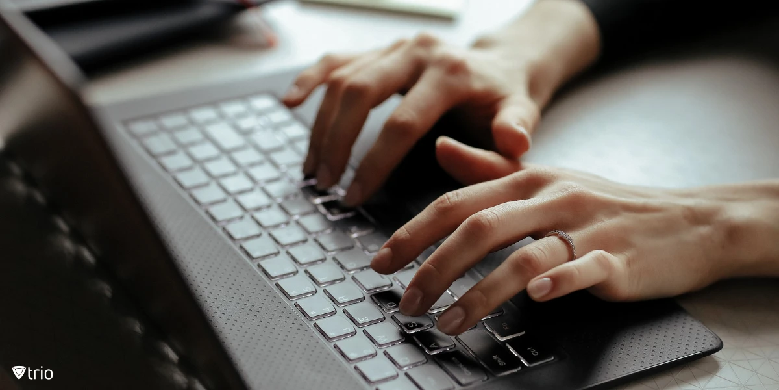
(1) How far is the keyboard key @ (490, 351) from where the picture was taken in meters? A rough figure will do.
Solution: 0.48 metres
